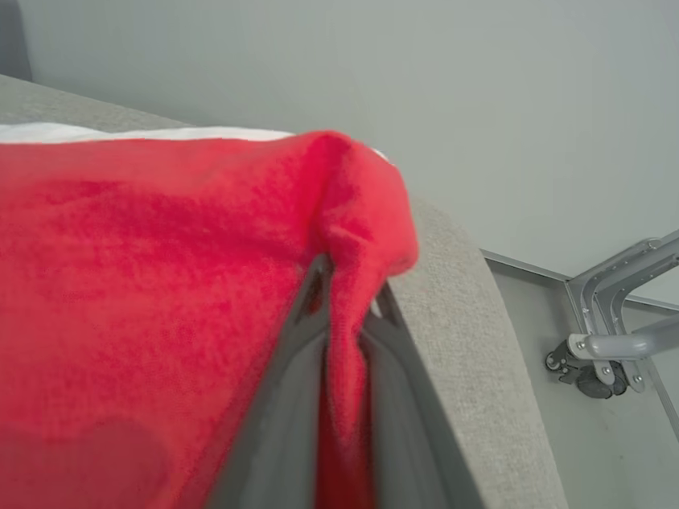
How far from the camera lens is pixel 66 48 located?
0.390m

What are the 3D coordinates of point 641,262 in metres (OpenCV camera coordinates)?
(0.549, 0.015, 0.689)

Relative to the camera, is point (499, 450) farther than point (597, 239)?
No

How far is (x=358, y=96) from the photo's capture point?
44.9 cm

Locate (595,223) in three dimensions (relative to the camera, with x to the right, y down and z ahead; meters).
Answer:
(0.442, -0.053, 0.658)

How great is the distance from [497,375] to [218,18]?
39.0cm

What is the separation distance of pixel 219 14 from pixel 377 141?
0.231 metres

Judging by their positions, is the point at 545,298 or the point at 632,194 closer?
the point at 632,194

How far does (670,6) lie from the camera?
0.355 meters

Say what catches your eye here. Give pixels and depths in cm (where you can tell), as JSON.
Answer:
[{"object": "caster", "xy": [599, 361], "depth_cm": 66.6}, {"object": "folded red garment", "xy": [77, 304]}]

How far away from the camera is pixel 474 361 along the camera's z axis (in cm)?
20.7

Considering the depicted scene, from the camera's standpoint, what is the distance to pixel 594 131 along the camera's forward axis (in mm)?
491

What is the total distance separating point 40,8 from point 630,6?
22.30 inches

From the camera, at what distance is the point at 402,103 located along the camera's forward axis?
45.6cm

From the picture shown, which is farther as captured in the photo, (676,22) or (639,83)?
(639,83)

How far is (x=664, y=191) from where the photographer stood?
0.589 m

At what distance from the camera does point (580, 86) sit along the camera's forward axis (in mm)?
434

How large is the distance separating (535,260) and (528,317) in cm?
12.0
